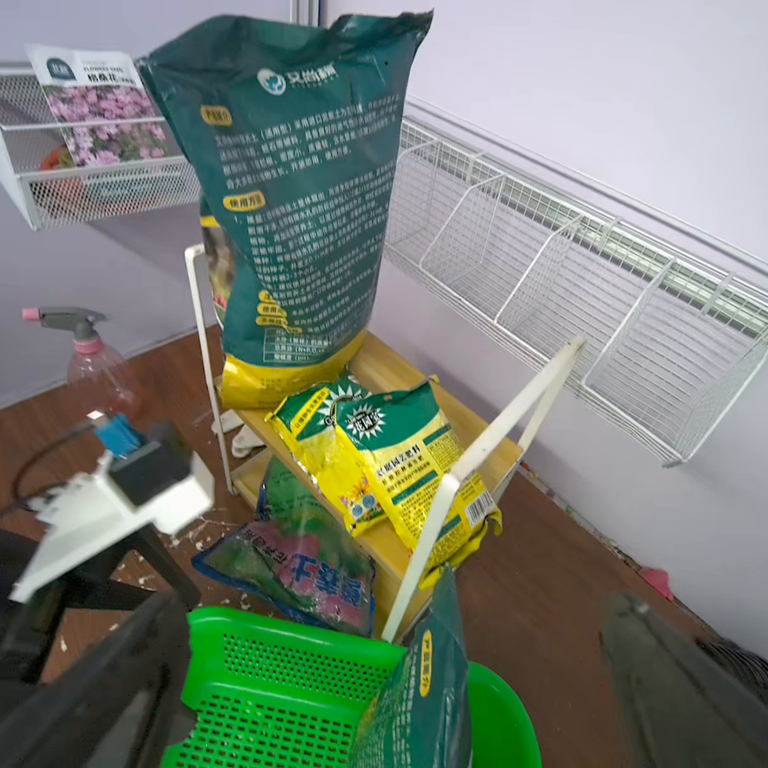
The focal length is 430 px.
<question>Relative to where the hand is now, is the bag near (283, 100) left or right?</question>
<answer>Left.</answer>
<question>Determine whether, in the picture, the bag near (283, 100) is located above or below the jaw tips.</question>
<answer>Above.</answer>
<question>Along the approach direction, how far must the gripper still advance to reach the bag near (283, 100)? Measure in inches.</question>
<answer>Approx. 10.0 in.</answer>
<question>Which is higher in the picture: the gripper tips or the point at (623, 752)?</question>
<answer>The gripper tips.</answer>
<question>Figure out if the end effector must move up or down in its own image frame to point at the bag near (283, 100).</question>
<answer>Up.</answer>
